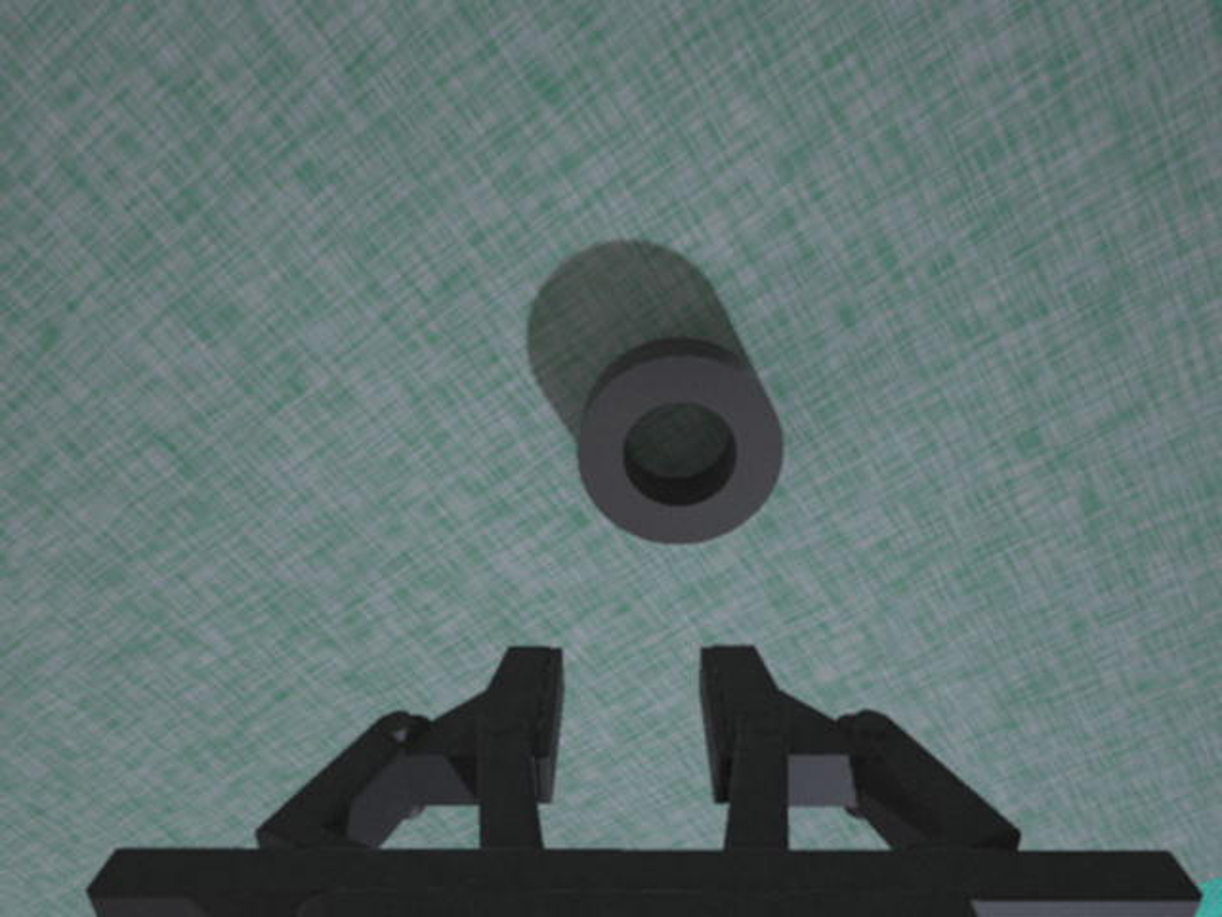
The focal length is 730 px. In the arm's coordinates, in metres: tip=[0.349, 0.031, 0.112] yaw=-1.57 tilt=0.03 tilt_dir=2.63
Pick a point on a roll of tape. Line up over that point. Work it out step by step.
Roll of tape: at (703, 491)
Spot straight below the gripper: (633, 436)
Error right in the image ≈ 0.020 m
Error up in the image ≈ -0.012 m
Image right, in the arm's axes = (cos(yaw), sin(yaw)) = (cos(-1.57), sin(-1.57)) = (0.001, -1.000)
Image up, in the arm's axes = (-sin(yaw), cos(yaw)) = (1.000, 0.001)
Move = error right × image right + error up × image up = 0.020 × (0.001, -1.000) + (-0.012) × (1.000, 0.001) = (-0.012, -0.020) m
Target = tip + move = (0.349, 0.031) + (-0.012, -0.020) = (0.337, 0.011) m
Length of the move = √((-0.012)² + (-0.020)²) = 0.023 m
Already lined up (within 0.02 m)? 0.023 ≥ 0.02, so no
